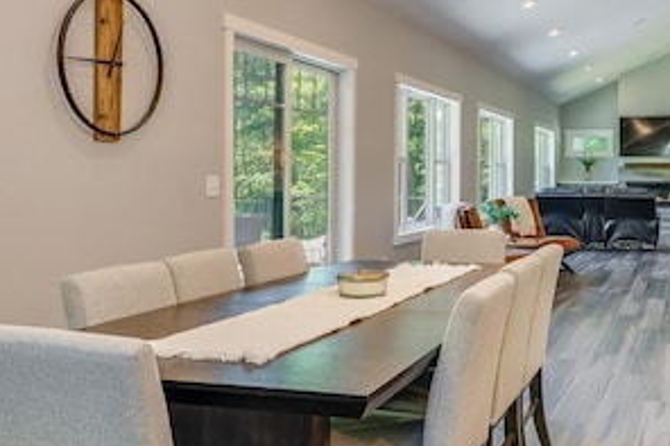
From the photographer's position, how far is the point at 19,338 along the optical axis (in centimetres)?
150

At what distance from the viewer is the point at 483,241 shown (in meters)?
4.20

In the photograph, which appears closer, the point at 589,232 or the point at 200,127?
the point at 200,127

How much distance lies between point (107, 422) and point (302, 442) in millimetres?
669

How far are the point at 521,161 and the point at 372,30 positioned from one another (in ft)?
24.2

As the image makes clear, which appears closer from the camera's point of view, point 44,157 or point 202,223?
point 44,157

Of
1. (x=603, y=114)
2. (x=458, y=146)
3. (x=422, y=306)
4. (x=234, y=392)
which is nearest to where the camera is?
(x=234, y=392)

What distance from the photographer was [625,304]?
7656 millimetres

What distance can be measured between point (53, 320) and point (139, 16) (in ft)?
4.84

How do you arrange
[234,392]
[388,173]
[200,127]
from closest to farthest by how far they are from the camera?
1. [234,392]
2. [200,127]
3. [388,173]

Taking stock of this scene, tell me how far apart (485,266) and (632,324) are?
3.14m

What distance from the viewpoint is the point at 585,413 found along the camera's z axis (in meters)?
4.22

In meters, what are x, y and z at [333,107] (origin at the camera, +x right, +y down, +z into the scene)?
(-0.01, -0.90, 6.81)

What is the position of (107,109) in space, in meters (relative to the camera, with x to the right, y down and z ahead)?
(-1.01, -0.50, 3.91)

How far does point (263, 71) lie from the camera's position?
18.4 feet

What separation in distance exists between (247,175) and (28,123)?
202cm

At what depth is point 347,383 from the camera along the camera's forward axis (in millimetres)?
1754

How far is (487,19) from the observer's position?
29.0 feet

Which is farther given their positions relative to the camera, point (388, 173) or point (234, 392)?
point (388, 173)

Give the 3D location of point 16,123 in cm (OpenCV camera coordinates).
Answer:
(-125, -39, 347)

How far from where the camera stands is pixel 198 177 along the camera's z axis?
4.70m

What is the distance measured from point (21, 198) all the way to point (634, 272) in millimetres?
8213

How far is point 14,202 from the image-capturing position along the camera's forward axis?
3.48 metres
